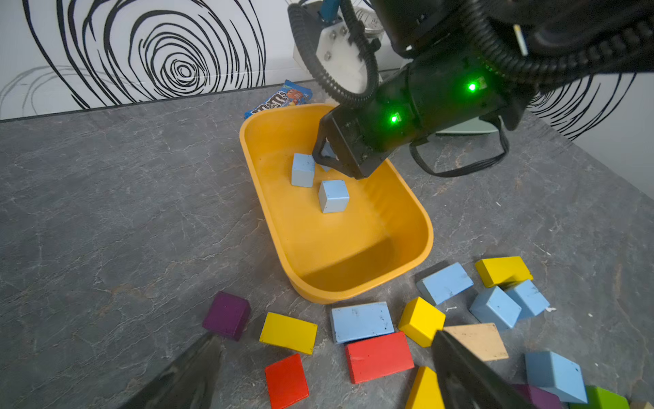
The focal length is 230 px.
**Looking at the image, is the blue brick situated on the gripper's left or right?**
right

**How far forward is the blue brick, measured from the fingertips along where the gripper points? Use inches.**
3.7 inches

